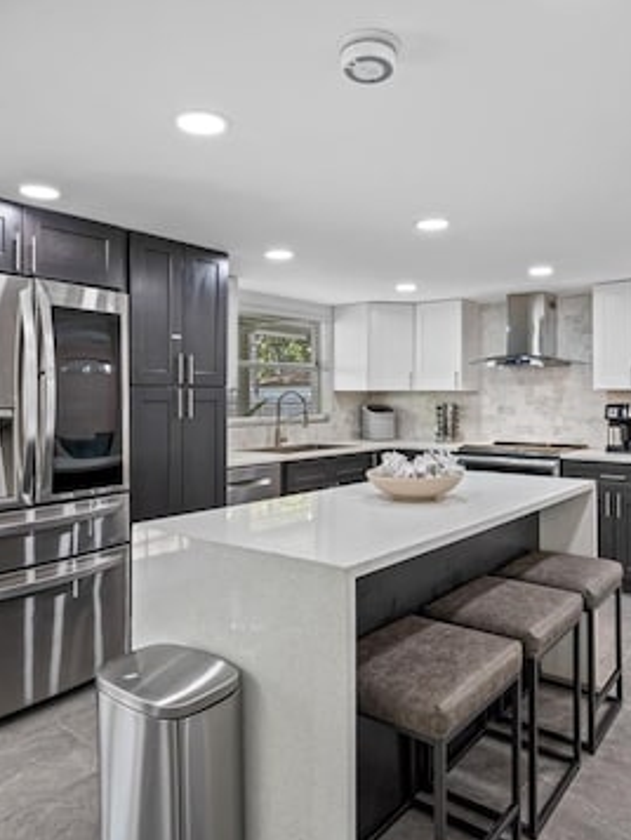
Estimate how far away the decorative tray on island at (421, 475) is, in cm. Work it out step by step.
Edges: (366, 476), (464, 472)
Physical span ≈ 35.3 cm
Apparent span = √((464 − 366)² + (476 − 472)²) = 98 px
Focal length ≈ 640 px
Distance = focal length × physical span / apparent span = 640 × 35.3 / 98 = 230.5 cm
